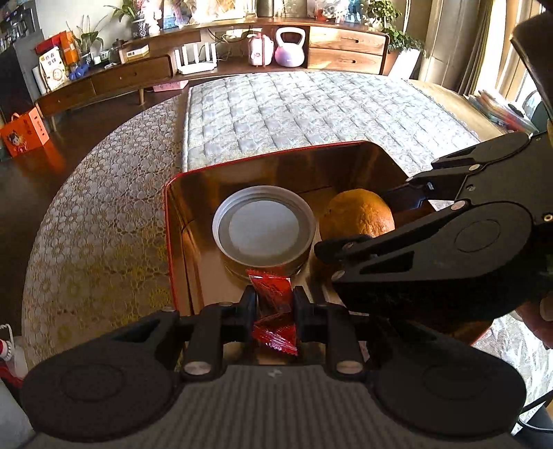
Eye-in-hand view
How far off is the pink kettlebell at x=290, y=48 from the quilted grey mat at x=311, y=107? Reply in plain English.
Just about 1.268 metres.

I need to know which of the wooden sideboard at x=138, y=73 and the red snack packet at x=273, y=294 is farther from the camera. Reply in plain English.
The farther one is the wooden sideboard.

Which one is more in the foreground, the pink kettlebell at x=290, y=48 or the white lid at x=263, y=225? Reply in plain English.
Should be the white lid.

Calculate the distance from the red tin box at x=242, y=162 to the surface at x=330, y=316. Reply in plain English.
Somewhere around 0.139 metres.

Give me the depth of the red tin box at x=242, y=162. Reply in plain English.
I'd estimate 0.193 metres.

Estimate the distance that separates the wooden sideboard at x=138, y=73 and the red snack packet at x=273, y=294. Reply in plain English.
Straight line: 1.718 metres.

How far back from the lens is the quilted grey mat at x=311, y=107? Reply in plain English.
0.375 metres.

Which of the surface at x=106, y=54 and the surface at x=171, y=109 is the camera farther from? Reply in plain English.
Farther: the surface at x=106, y=54

